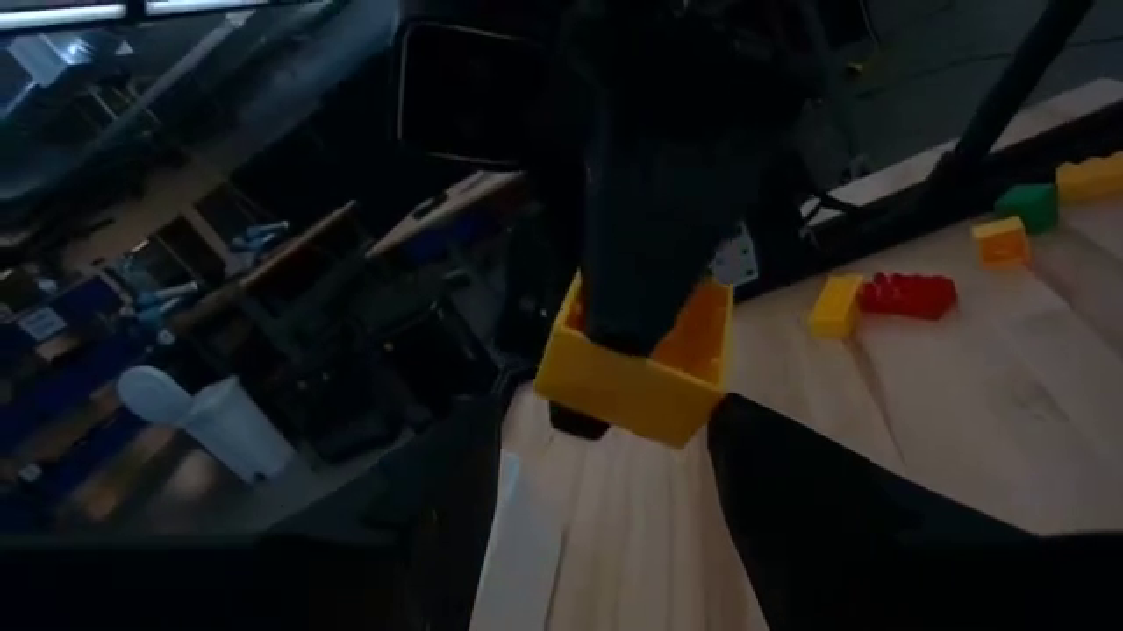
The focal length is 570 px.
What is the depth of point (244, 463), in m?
3.188
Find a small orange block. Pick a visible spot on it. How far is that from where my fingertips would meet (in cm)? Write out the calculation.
Where the fingertips would meet: at (617, 419), depth ≈ 11.0 cm
Small orange block: at (1001, 235), depth ≈ 45.3 cm
Ahead = object depth − fingertip depth = 45.3 − 11.0 = 34.3 cm
Right of the fingertips ≈ 34.2 cm
Down from the fingertips ≈ -8.7 cm
Total distance = √(ahead² + right² + down²) = √(34.3² + 34.2² + (-8.7)²) = 49.2 cm
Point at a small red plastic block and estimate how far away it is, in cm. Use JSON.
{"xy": [899, 295], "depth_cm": 47.4}
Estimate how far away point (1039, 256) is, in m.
0.451
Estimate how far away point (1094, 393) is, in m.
0.339
